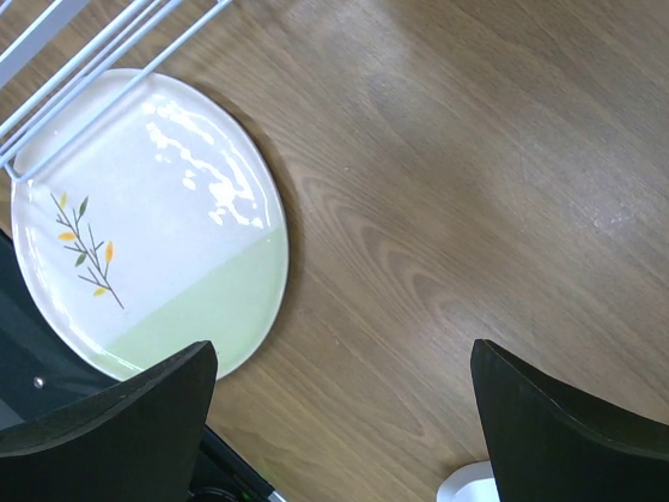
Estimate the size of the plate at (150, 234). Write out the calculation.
True span ≈ 18.4 cm
Opposite edges: (76, 139), (249, 356)
Span in the image = √((249 − 76)² + (356 − 139)²) = 278 px
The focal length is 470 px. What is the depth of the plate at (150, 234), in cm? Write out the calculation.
Distance = focal length × true span ÷ span in the image = 470 × 18.4 ÷ 278 = 31.1 cm
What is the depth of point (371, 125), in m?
0.27
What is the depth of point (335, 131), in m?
0.27
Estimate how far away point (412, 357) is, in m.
0.29
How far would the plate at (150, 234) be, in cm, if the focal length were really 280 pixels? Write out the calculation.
Distance = focal length × true span ÷ span in the image = 280 × 18.4 ÷ 278 = 18.5 cm
